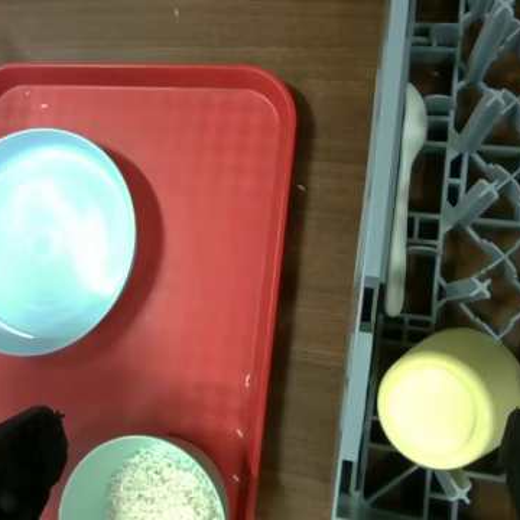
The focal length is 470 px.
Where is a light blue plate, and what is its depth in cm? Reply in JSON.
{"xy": [35, 233], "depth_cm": 39.2}
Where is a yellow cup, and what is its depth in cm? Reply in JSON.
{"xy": [452, 389], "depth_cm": 22.7}
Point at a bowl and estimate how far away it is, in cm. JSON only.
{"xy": [93, 462], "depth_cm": 31.8}
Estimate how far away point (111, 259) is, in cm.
37.5
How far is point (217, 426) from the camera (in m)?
0.349
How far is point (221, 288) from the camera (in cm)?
36.0
